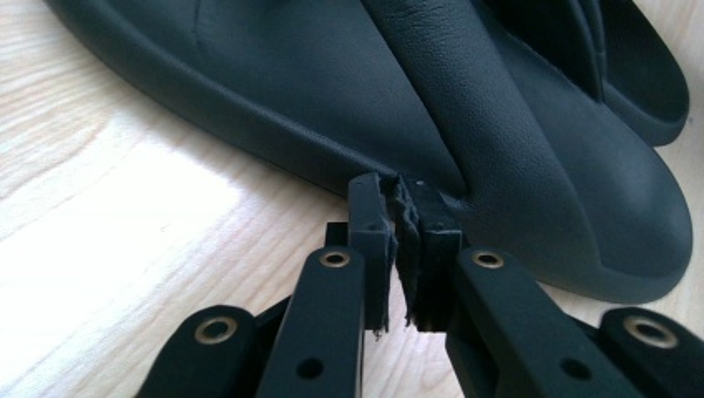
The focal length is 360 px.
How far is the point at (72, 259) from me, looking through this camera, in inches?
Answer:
4
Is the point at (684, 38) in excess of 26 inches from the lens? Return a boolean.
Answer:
False
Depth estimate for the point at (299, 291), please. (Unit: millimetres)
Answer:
62
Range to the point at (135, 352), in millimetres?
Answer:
92
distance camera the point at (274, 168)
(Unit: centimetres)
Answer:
12
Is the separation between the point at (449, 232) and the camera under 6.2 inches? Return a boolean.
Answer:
True
